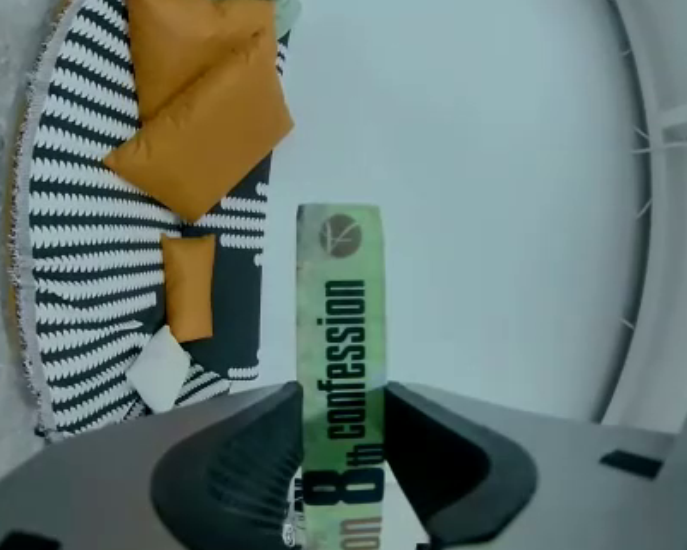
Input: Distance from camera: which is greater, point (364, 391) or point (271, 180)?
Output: point (271, 180)
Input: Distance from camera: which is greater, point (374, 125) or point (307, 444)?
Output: point (374, 125)
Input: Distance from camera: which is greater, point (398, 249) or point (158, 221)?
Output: point (398, 249)
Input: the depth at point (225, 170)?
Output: 74.1 centimetres
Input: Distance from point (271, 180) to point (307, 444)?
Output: 97.6 centimetres
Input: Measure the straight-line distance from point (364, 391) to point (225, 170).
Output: 83.6 centimetres
